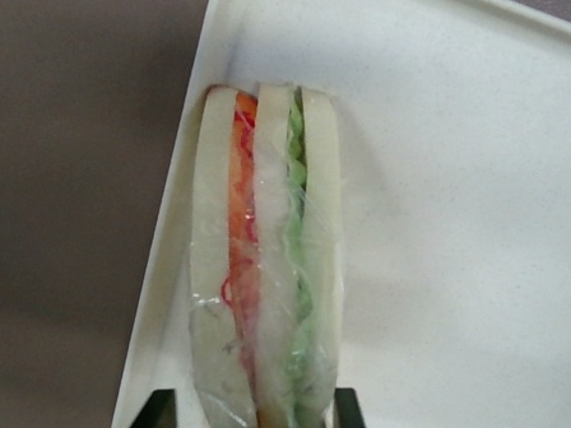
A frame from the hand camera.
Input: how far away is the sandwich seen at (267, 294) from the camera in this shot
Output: Approx. 13.1 cm
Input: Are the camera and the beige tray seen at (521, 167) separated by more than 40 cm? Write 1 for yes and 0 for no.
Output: 0
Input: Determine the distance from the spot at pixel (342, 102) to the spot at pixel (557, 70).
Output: Approx. 8.1 cm
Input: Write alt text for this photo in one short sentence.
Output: A plastic-wrapped sandwich lies on an off-white tray, with dark gripper tips at the bottom.
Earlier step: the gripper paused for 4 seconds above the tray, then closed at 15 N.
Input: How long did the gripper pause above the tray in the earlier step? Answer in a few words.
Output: 4 seconds
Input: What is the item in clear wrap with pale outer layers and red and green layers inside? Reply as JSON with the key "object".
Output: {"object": "sandwich"}
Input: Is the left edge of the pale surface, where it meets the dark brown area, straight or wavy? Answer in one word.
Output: Straight
